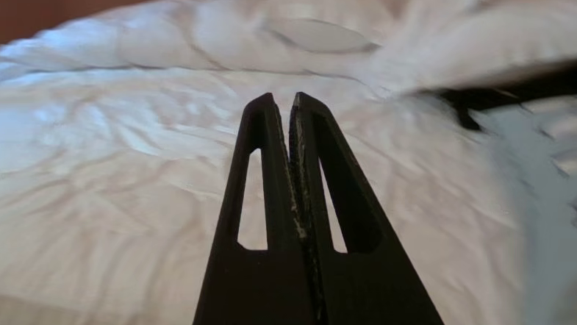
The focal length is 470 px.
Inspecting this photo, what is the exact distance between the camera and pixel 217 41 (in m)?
1.587

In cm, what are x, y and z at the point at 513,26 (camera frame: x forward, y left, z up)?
(104.1, -48.3, 29.5)

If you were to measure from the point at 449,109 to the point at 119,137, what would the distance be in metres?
0.822

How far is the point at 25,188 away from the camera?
3.155 feet

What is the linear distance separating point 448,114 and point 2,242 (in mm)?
992

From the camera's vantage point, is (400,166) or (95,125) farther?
(95,125)

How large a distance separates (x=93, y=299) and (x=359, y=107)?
2.606ft

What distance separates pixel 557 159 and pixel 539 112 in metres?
0.177

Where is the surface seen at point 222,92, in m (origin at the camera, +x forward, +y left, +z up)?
(1.409, 0.202, 0.212)

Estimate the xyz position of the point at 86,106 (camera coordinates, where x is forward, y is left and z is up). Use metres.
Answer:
(1.354, 0.599, 0.164)

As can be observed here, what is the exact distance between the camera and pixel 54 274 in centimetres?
74.4

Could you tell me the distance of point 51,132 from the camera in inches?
47.38

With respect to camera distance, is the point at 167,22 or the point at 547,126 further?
the point at 167,22

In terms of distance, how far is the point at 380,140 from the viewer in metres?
1.067

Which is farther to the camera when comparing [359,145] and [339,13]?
[339,13]

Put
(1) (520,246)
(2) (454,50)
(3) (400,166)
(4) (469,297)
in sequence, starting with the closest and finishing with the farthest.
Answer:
(4) (469,297) < (1) (520,246) < (3) (400,166) < (2) (454,50)

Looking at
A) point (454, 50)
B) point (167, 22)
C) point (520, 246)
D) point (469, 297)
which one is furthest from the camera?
point (167, 22)

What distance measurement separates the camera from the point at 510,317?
624 mm

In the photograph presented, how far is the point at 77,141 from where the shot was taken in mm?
1148

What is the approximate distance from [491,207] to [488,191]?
0.055 metres

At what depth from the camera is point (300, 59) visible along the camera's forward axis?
1490 millimetres

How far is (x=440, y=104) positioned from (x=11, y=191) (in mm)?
1024

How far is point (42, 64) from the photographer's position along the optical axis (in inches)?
65.49
